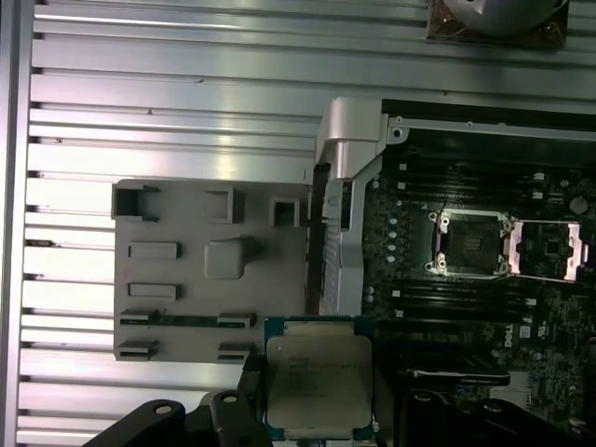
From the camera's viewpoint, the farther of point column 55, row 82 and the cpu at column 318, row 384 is point column 55, row 82.
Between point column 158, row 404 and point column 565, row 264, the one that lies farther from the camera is point column 565, row 264.
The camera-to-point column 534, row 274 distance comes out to 41.0 cm.
